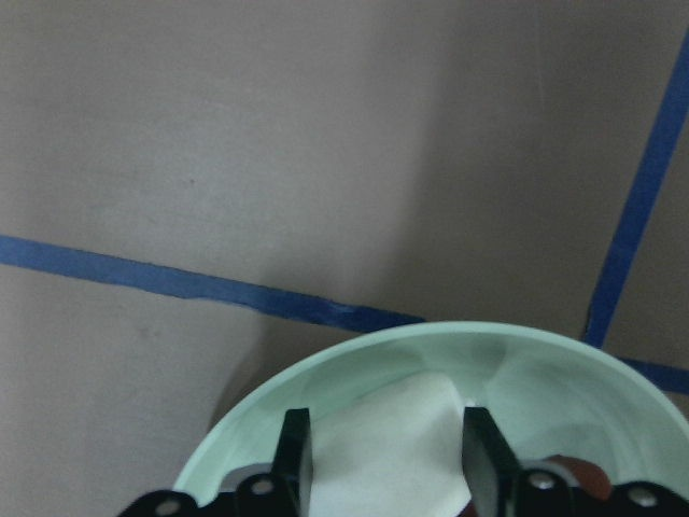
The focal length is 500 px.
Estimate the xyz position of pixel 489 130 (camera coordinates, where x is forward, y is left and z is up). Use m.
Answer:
(0.163, -0.046, 0.042)

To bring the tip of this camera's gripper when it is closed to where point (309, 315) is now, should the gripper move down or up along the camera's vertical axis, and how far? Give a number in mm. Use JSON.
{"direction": "up", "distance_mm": 38}

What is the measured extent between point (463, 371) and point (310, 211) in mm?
76

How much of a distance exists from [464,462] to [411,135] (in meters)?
0.104

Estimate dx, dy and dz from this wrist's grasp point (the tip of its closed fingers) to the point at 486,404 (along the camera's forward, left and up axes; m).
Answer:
(0.021, -0.038, 0.005)

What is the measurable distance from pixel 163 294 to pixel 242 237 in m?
0.035

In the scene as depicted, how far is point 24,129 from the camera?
0.515 ft

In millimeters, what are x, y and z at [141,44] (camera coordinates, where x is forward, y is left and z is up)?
(152, 63, 66)

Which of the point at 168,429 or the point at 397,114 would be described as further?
the point at 168,429

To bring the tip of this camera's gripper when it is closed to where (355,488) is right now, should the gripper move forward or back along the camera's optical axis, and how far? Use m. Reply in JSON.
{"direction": "back", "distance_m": 0.019}

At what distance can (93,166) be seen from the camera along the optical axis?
16.1 cm

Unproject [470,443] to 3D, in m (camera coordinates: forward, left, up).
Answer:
(0.145, -0.036, -0.053)

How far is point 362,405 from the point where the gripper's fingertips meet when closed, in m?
0.014

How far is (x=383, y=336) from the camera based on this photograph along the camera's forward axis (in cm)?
14.7

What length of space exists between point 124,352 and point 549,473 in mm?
141

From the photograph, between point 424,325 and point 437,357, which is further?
point 437,357

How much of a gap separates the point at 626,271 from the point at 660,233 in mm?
17

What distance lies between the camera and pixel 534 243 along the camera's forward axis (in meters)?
0.173

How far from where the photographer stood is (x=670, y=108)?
0.163m

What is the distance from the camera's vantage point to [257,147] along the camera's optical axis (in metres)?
0.162

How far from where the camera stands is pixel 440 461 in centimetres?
14.5

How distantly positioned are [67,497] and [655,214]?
240 mm

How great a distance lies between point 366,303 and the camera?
0.175m

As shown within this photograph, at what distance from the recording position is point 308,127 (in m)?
0.161
